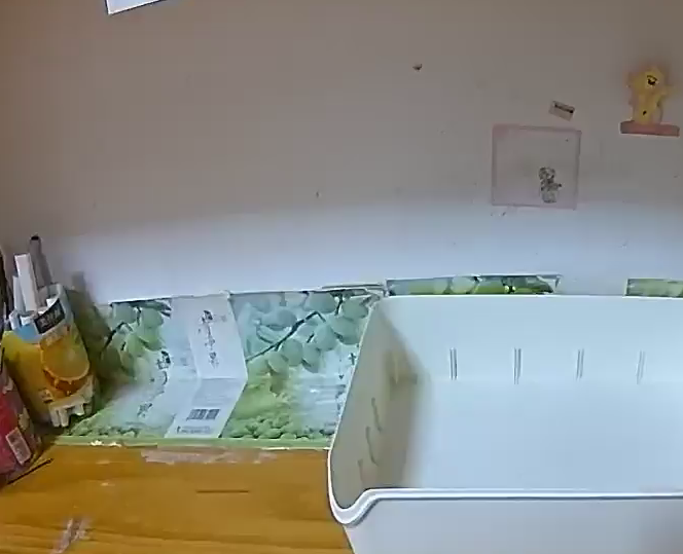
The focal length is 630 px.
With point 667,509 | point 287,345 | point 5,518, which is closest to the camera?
point 667,509

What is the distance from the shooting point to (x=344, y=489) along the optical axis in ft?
1.297

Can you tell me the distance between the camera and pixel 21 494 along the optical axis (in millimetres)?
522

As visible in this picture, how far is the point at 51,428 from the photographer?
0.604 meters

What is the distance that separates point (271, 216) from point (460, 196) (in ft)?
0.541

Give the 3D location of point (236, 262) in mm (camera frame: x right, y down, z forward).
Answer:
(-98, -15, 588)

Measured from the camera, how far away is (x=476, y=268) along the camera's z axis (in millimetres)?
546

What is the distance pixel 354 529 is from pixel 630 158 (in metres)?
0.361

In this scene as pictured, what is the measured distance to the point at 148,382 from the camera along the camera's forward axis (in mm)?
662

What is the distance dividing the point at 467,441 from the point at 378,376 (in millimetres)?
93

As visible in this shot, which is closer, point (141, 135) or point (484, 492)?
point (484, 492)

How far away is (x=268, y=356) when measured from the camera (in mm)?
623

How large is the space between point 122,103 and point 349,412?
346 millimetres

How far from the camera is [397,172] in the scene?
524 millimetres

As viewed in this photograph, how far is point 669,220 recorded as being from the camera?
1.606 ft

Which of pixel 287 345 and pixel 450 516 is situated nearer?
pixel 450 516

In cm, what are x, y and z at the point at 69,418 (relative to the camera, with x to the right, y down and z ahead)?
(-29.4, 13.7, 62.3)

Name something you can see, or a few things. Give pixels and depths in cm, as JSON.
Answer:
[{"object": "wooden desk", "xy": [203, 526], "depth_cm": 45.4}, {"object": "empty white bin", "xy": [563, 541], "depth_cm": 34.4}]
